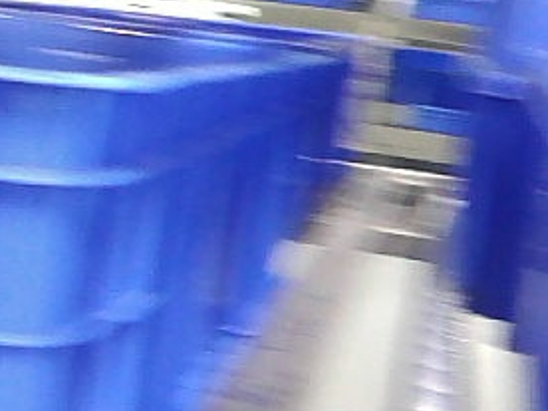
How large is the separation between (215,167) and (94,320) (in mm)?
113

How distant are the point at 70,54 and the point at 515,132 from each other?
29.9cm

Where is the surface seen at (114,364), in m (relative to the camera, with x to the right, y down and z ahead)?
(-0.052, 0.052, 0.318)

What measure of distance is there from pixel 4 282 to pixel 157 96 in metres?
0.070

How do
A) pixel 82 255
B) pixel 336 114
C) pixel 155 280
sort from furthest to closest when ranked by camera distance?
1. pixel 336 114
2. pixel 155 280
3. pixel 82 255

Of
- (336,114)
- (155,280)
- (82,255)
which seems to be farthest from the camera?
(336,114)

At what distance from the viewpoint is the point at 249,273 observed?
520 millimetres

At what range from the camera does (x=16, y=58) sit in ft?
2.208

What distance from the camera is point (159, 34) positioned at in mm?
658

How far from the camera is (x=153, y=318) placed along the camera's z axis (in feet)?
1.126

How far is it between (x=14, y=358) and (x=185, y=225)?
0.327 feet

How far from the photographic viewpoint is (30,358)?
0.277 m

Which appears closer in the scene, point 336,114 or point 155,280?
point 155,280

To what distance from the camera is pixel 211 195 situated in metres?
0.392

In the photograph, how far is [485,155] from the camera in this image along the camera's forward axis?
2.133ft

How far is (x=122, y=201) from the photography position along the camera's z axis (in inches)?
11.45

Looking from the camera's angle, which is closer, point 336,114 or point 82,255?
point 82,255

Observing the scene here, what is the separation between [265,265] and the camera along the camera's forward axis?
0.562 meters

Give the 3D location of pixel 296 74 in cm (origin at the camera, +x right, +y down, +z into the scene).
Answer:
(1.2, -7.1, 52.8)

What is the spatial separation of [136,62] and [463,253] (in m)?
0.260

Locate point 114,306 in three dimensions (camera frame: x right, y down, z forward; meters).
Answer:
(-0.050, 0.032, 0.306)

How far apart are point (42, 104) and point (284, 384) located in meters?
0.229
